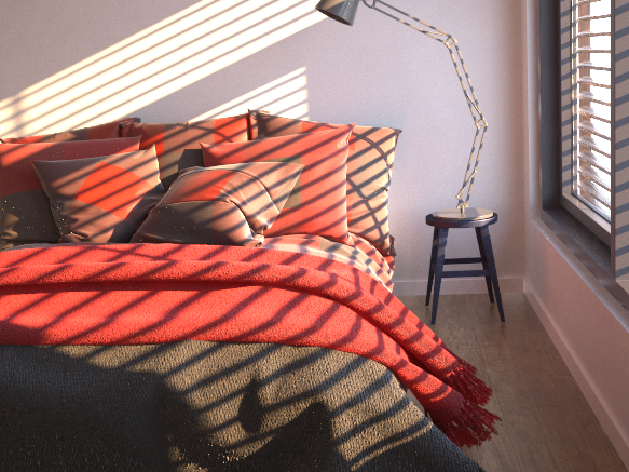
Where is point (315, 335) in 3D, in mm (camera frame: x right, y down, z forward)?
(2, 298, 2883)

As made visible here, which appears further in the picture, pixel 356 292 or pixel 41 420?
pixel 356 292

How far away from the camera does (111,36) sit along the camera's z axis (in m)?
4.97

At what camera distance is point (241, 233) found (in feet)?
12.9

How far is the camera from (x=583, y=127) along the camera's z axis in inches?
170

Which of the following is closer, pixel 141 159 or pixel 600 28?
pixel 600 28

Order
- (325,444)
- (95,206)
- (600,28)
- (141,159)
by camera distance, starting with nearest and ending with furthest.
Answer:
(325,444)
(600,28)
(95,206)
(141,159)

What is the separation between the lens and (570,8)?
4.49m

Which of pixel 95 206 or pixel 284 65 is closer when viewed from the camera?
pixel 95 206

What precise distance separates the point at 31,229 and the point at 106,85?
1.03m

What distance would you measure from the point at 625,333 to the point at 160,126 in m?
2.63

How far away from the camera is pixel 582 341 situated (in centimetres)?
364

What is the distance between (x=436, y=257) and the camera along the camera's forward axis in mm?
4550

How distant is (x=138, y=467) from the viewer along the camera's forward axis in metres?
2.88

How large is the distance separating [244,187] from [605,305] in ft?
5.20

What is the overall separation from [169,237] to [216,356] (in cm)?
125

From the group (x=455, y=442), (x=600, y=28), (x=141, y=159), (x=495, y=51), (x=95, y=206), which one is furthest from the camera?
(x=495, y=51)

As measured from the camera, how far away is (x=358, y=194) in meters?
4.54

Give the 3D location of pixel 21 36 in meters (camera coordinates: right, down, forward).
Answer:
(-1.57, -1.07, 4.99)

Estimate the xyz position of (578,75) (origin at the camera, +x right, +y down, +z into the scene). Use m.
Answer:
(1.17, -0.71, 4.37)

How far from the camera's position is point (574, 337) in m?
3.78

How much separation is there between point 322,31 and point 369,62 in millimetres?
287

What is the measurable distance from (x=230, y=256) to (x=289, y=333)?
62 centimetres
